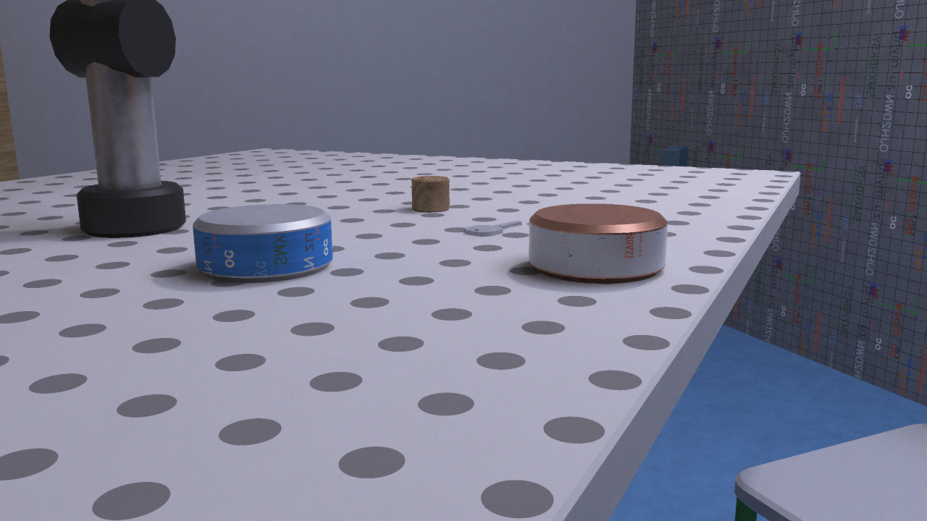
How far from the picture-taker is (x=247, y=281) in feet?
1.528

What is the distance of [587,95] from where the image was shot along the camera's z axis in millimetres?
3501

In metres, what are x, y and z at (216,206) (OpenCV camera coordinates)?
(-0.234, -0.051, 0.742)

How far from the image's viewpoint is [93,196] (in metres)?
0.593

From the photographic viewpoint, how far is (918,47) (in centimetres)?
230.5

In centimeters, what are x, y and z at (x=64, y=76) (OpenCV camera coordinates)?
(-135.9, -62.7, 265.9)

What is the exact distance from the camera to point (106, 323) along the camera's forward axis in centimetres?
39.1

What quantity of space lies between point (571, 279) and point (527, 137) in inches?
118.86

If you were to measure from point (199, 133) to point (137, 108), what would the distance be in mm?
2411

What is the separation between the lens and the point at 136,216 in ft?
1.958

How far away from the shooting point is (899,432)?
120.6 centimetres

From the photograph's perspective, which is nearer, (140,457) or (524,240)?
(140,457)

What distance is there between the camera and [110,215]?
0.593m

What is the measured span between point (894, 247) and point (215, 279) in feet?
8.119

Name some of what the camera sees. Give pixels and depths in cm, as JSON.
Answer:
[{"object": "key", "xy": [489, 229], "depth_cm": 60.5}]

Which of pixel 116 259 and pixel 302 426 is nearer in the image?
pixel 302 426

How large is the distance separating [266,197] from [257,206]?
0.907ft

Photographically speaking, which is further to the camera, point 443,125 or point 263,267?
point 443,125
